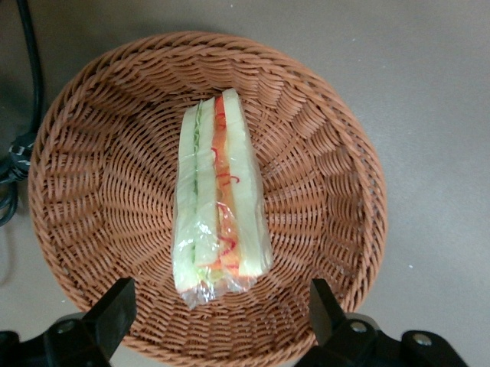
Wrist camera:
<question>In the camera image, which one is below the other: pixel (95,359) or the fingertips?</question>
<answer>pixel (95,359)</answer>
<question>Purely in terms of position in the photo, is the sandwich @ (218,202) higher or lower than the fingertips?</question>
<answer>higher</answer>
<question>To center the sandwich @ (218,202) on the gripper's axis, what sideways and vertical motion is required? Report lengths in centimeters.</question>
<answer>left: 0.5cm, then up: 4.0cm</answer>
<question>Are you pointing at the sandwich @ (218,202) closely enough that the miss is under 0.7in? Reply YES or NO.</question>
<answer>NO</answer>
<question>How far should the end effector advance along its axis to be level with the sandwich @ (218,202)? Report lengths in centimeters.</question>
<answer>2.0cm</answer>
